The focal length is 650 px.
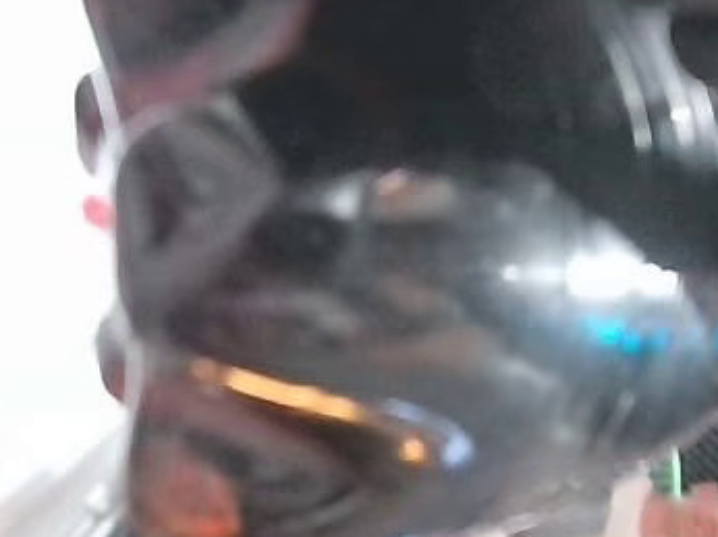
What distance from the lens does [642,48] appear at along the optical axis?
6.9 centimetres

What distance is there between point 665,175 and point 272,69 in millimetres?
44

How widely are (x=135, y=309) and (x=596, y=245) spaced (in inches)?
2.02

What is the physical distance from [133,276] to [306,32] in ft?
0.10

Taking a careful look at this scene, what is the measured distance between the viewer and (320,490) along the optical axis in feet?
0.24

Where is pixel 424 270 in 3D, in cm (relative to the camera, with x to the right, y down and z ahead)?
(0.7, 0.0, 6.9)

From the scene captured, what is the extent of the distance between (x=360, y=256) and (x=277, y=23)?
0.082 ft

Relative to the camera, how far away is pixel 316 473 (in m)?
0.07

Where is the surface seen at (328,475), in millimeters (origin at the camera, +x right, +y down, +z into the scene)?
(-3, 23, 72)

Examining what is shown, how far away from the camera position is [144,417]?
77mm

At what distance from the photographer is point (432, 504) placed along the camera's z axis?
0.07m

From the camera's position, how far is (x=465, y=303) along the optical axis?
6.9 cm

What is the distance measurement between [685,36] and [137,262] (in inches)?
2.34

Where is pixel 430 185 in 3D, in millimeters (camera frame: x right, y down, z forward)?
(8, -9, 69)

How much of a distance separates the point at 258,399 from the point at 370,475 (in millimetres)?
15

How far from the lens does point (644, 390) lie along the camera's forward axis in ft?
0.25

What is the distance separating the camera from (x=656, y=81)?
7.0 cm

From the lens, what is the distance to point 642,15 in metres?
0.07
